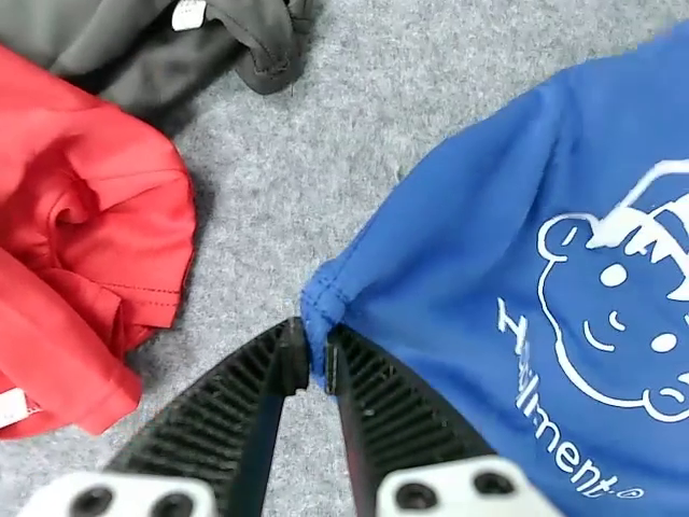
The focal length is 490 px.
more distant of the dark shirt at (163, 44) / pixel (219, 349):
pixel (219, 349)
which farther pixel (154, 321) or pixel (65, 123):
pixel (154, 321)
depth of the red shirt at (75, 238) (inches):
9
